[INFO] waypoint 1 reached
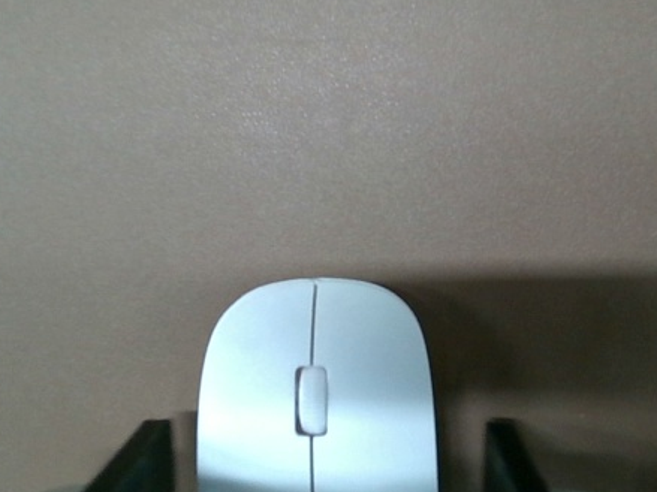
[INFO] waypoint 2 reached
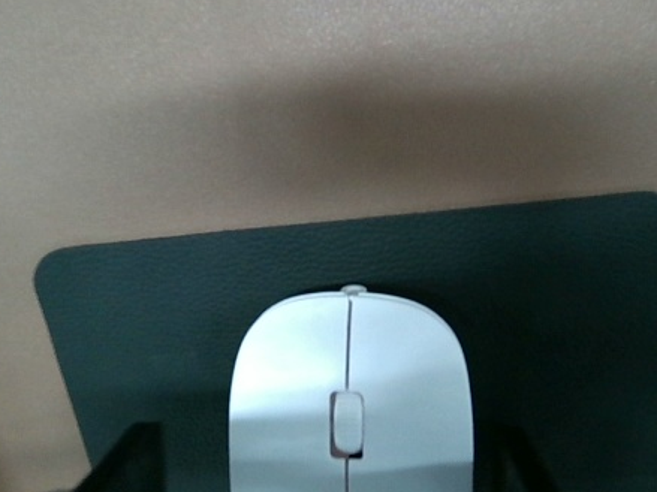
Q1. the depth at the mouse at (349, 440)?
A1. About 139 mm.

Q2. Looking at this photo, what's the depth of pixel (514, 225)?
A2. About 133 mm.

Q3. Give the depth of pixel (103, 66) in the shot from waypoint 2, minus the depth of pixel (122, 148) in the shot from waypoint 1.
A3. -22 mm.

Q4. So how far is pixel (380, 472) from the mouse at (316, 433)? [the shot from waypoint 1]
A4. About 18 mm.

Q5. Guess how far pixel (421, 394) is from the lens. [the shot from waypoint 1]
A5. About 139 mm.

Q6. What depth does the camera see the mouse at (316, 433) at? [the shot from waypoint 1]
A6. About 139 mm.

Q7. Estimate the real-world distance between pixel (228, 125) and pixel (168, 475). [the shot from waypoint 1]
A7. About 94 mm.

